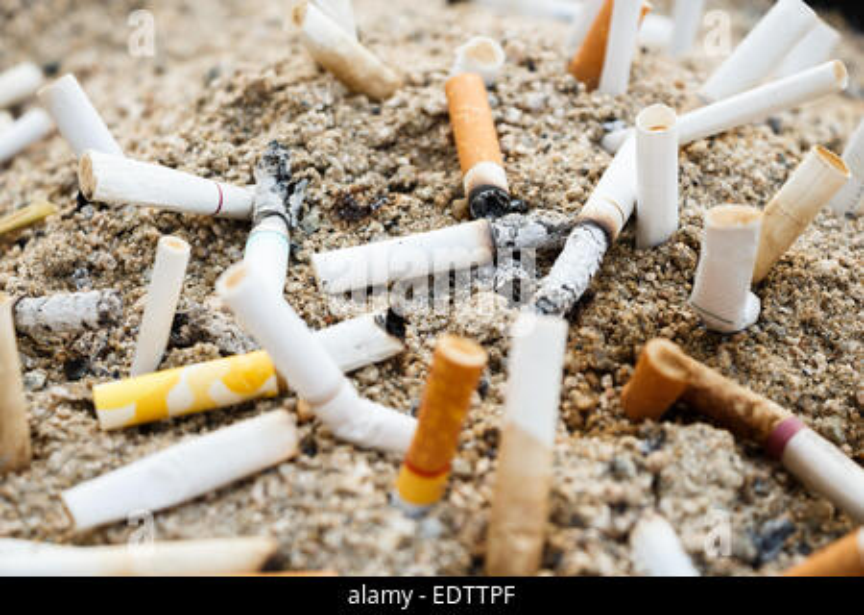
1. The point at (371, 491) to the orange filter cigarette butt located at (440, 421), how far?
1.9 centimeters
2. Estimate the real-world distance between the point at (767, 285) and the cigarette filter located at (231, 377).
10.0 centimeters
3. For this image, determine the depth of the orange filter cigarette butt located at (440, 421).
17.9 centimeters
4. For the log: distance between the point at (143, 218) and the white cigarette paper located at (527, 446)?
10.3 centimeters
5. How far off is the cigarette filter located at (231, 377) from whoever took this picture?
20.2 centimeters
